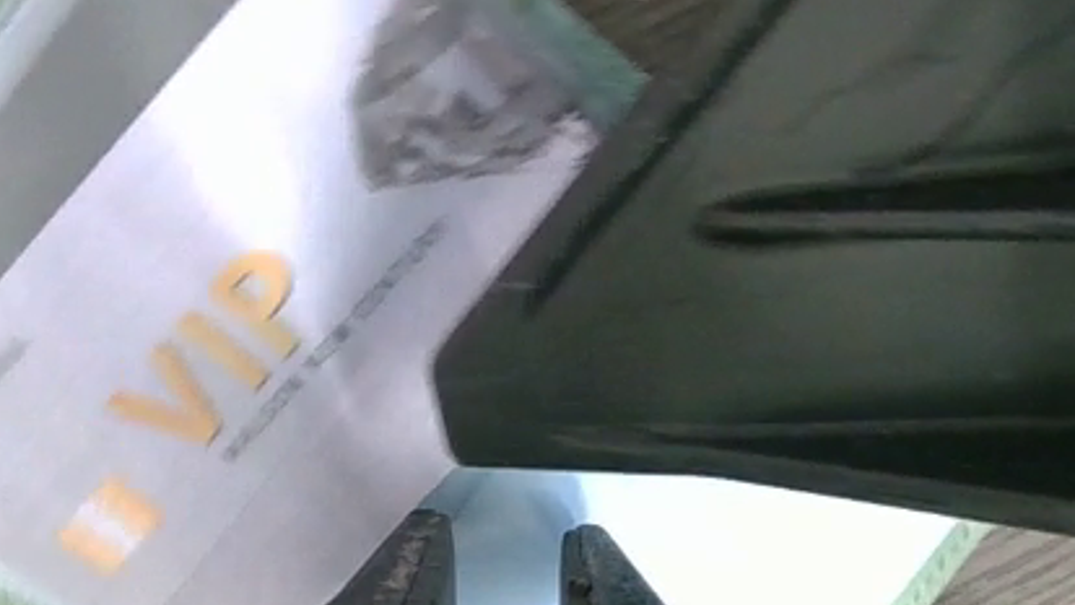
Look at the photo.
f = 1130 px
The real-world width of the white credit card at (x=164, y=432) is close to 5.5 centimetres.
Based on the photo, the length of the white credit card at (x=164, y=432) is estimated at 8.9 centimetres.
